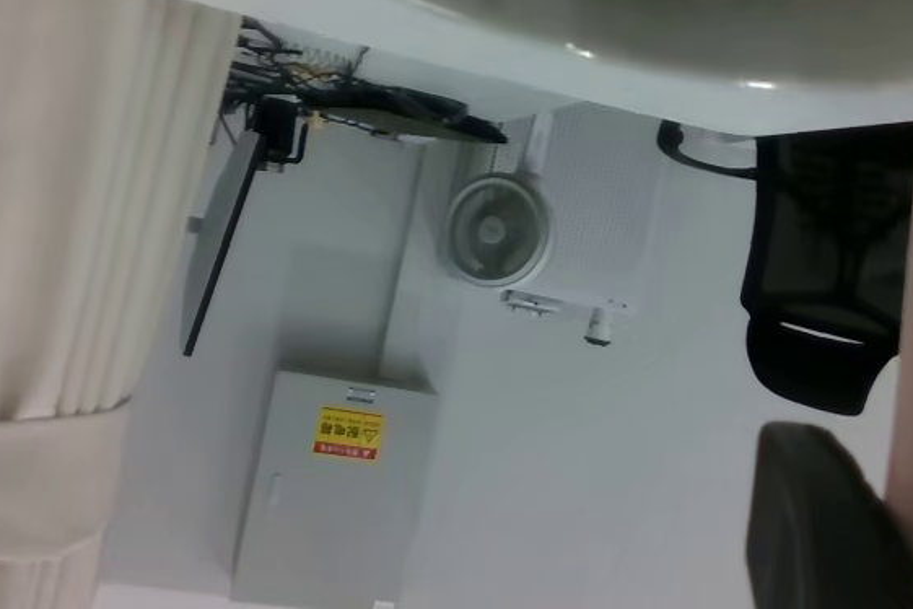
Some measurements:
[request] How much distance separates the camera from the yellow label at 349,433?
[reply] 300.2 cm
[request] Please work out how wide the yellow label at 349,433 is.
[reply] 19.6 cm
